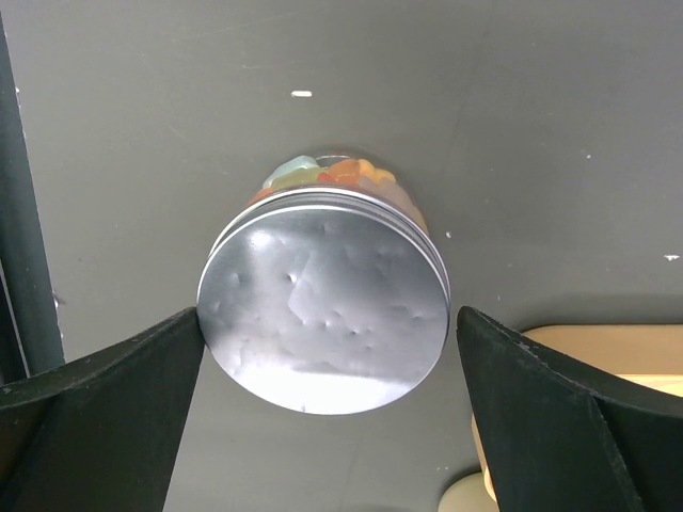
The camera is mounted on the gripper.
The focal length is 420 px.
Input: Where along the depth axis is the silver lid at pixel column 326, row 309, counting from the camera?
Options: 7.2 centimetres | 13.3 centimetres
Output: 13.3 centimetres
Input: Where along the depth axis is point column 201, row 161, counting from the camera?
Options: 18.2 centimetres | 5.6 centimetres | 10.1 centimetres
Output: 18.2 centimetres
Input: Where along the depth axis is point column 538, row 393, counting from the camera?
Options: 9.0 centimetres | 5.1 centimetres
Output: 9.0 centimetres
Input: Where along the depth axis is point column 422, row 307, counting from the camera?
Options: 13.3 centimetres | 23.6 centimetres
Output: 13.3 centimetres
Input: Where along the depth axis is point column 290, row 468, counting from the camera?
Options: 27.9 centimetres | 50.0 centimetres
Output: 27.9 centimetres
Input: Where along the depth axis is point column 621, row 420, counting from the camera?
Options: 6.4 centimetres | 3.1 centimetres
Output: 6.4 centimetres
